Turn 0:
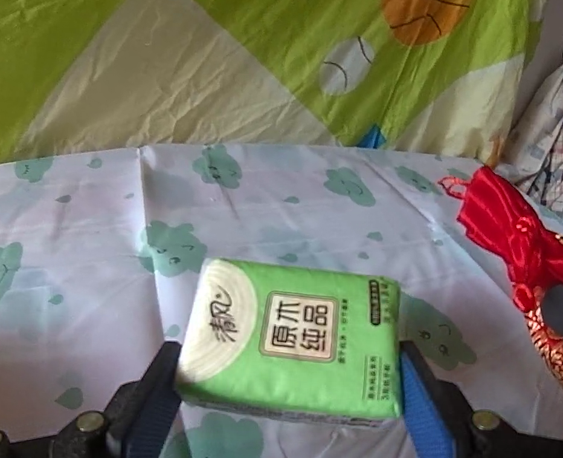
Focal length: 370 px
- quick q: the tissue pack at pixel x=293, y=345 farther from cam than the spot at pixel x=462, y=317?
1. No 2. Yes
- 1
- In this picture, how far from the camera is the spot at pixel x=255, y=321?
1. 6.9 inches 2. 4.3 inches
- 2
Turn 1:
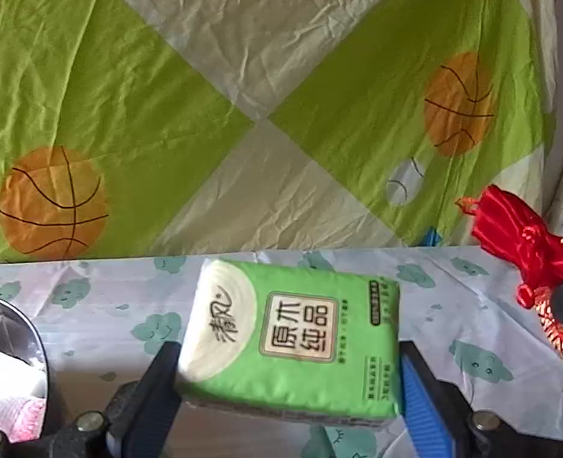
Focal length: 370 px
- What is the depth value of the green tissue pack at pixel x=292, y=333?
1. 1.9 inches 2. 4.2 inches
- 2
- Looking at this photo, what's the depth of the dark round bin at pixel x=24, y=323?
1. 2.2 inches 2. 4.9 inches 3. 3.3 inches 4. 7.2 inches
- 4
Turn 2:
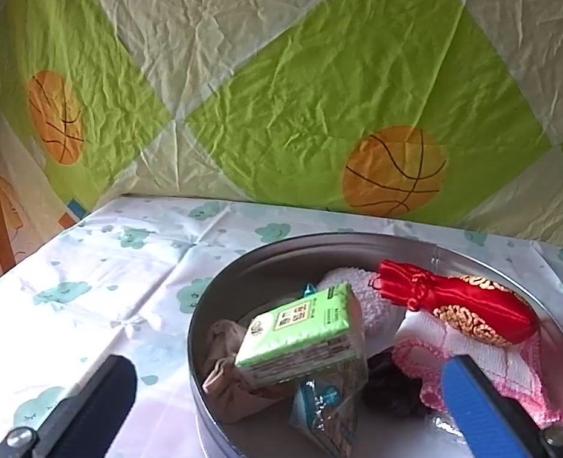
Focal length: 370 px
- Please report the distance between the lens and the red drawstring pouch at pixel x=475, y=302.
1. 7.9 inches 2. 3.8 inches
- 1
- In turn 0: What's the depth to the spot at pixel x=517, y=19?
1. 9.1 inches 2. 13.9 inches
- 2
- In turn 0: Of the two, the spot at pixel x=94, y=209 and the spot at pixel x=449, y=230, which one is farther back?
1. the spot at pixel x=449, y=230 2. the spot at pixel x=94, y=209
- 1
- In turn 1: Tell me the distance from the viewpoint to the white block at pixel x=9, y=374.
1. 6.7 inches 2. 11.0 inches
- 1
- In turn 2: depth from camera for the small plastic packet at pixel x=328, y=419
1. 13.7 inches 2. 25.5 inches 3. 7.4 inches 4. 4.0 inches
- 3
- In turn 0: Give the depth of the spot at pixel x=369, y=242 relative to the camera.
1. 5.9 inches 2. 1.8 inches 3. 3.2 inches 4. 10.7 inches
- 4
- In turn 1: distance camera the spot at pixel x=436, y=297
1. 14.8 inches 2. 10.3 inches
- 1
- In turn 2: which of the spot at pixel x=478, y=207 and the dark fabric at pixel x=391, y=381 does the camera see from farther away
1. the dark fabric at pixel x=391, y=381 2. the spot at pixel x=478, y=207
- 2
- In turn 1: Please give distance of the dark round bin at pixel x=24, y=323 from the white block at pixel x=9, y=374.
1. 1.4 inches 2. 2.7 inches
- 1
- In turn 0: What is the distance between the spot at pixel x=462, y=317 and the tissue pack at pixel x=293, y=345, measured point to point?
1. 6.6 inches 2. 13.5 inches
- 1
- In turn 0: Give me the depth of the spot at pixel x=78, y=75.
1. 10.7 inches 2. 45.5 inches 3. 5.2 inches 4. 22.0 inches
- 1
